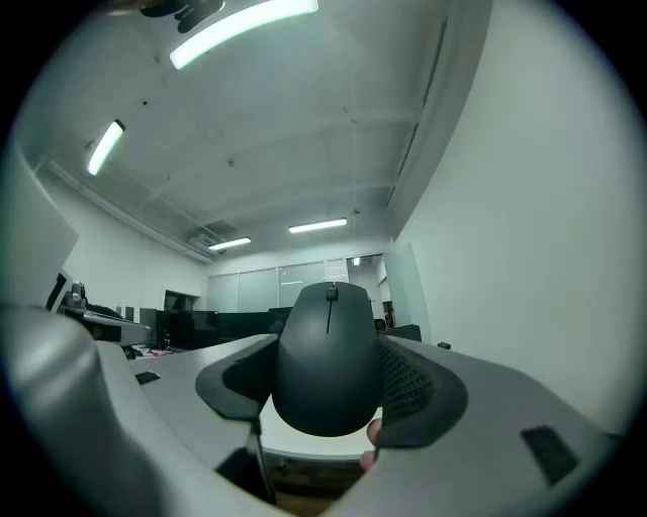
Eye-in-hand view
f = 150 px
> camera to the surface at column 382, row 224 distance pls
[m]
4.234m
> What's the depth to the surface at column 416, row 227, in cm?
251.8cm
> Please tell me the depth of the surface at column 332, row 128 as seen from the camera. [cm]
221.6cm
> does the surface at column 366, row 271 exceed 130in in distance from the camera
Yes
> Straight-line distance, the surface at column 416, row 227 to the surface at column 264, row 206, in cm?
346.0cm
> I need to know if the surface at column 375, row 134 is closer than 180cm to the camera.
No
